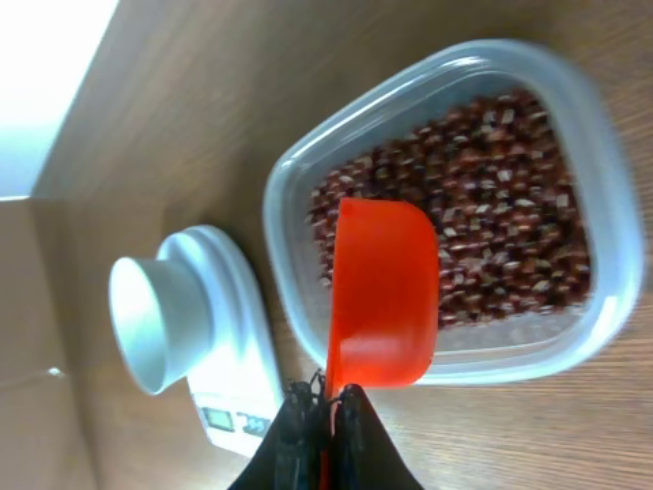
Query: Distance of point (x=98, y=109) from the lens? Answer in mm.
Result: 624 mm
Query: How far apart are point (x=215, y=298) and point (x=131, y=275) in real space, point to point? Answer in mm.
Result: 98 mm
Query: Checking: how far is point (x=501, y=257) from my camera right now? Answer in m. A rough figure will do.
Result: 0.18 m
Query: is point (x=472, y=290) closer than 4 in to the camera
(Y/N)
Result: N
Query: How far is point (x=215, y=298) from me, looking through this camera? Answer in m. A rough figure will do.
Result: 0.37 m
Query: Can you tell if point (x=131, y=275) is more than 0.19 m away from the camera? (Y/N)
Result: Y
